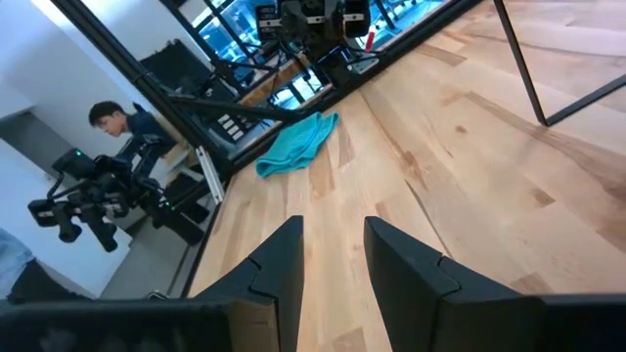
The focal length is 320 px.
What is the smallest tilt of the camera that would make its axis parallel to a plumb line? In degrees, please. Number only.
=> 65
